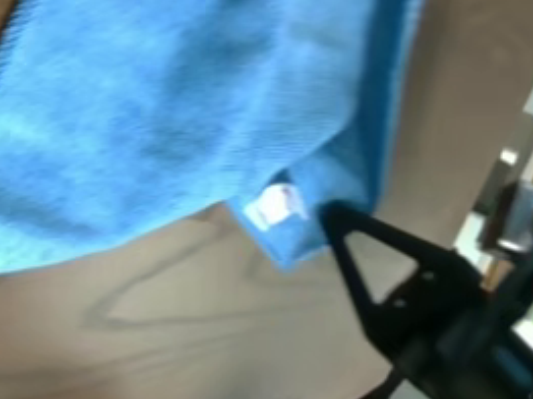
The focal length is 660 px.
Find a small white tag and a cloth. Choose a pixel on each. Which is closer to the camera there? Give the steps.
Small white tag: pixel (279, 202), depth: about 36.1 cm
Cloth: pixel (190, 88), depth: about 27.8 cm
Comparison: 27.8 < 36.1
Closer to the camera: cloth
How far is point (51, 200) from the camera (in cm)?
24.5
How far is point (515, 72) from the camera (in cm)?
78.9
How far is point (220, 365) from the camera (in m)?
0.47
